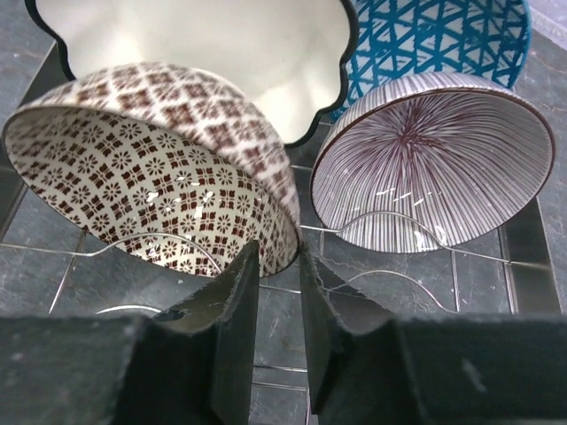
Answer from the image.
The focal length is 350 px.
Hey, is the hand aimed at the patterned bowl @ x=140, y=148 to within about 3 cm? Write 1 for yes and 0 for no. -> 0
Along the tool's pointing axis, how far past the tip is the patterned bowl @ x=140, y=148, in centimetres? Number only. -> 5.1
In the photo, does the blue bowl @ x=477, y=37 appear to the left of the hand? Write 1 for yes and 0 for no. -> 0
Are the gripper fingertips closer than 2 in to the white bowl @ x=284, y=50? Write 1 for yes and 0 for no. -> 0
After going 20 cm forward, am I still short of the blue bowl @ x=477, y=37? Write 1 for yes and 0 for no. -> 0
